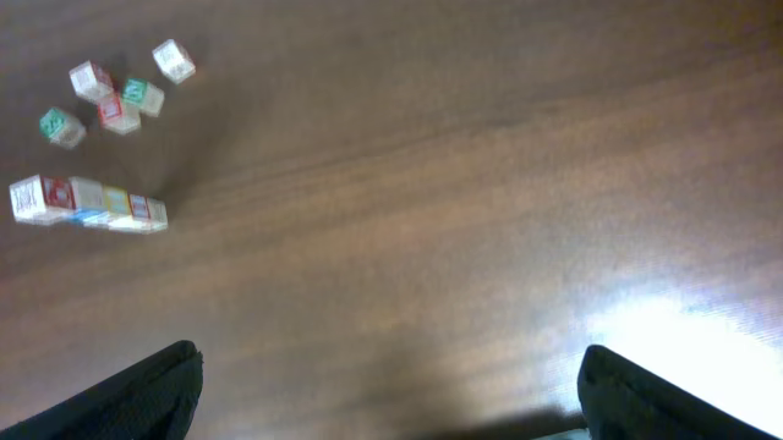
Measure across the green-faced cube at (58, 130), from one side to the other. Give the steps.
Real span ~ 3.9 cm
Edge pixels: (49, 141), (72, 117)
Apparent span = sqrt((72 - 49)**2 + (141 - 117)**2) = 33 px
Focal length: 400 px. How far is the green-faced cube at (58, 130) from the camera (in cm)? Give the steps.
Depth = focal length * real span / apparent span = 400 * 3.9 / 33 = 47.3 cm
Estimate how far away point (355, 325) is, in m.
0.441
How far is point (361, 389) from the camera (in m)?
0.432
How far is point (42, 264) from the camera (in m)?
0.496
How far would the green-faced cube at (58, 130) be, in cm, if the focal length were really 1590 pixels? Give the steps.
Depth = focal length * real span / apparent span = 1590 * 3.9 / 33 = 187.9 cm
